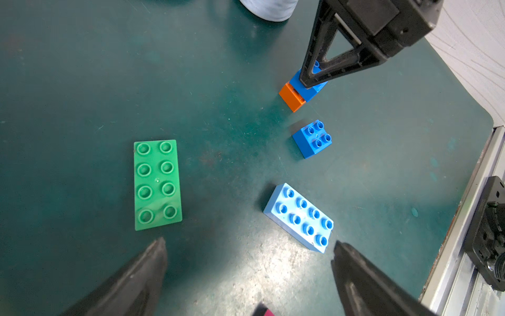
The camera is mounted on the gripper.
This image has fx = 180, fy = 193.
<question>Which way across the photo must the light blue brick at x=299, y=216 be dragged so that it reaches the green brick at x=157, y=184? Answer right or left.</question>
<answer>Left.</answer>
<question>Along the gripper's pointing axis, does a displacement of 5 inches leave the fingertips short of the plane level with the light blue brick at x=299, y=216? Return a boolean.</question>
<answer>False</answer>
